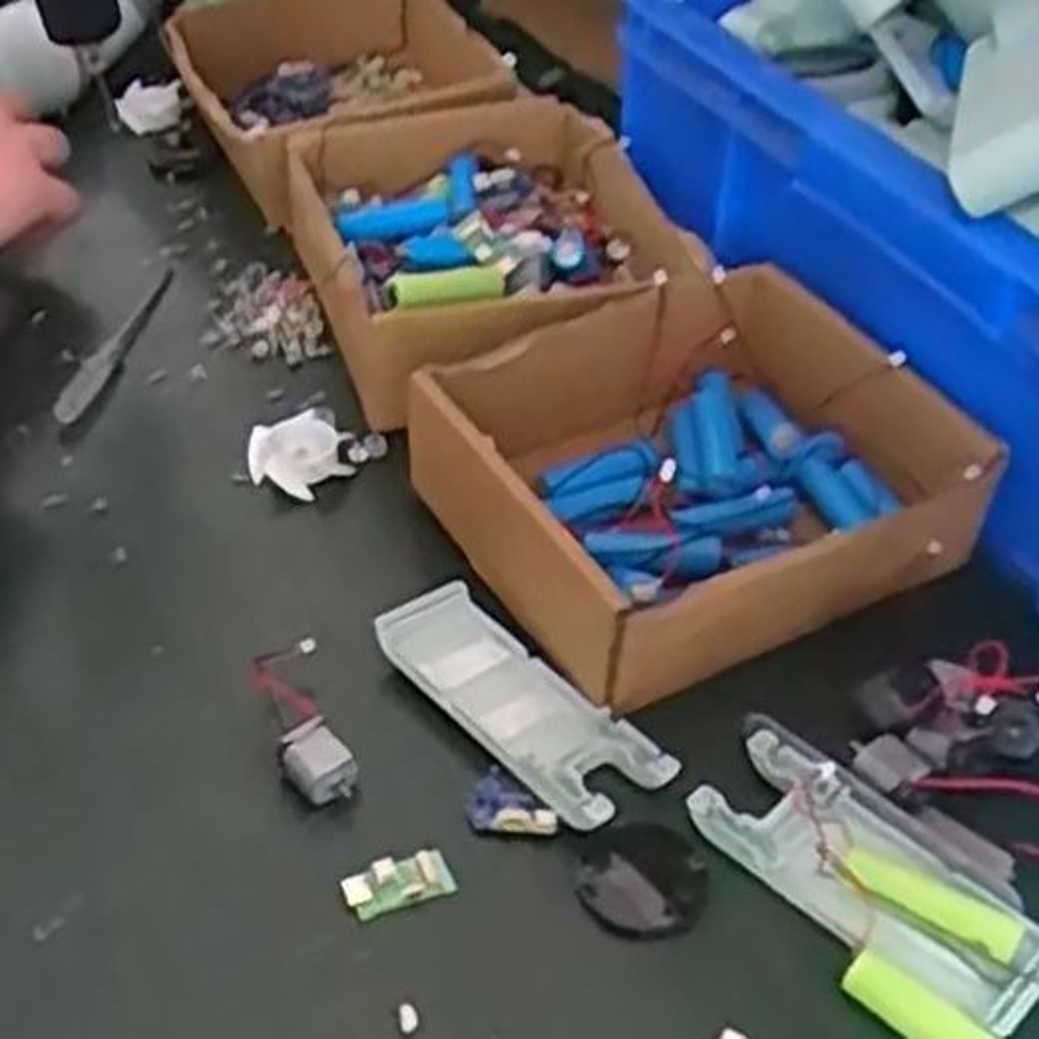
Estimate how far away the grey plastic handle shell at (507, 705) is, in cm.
46.0
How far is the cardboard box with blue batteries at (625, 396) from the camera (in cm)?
51.3
